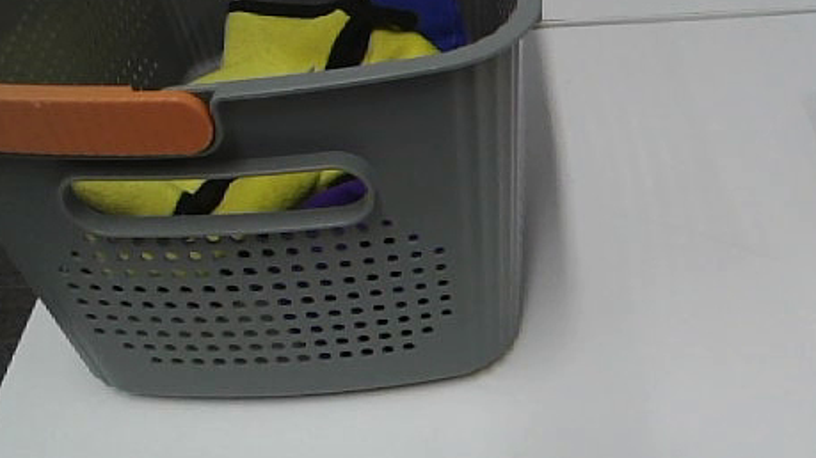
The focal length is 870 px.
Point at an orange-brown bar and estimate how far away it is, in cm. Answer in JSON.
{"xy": [64, 118], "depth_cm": 29.3}
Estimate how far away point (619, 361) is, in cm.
44.4
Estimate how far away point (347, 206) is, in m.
0.344
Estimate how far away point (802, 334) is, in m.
0.448
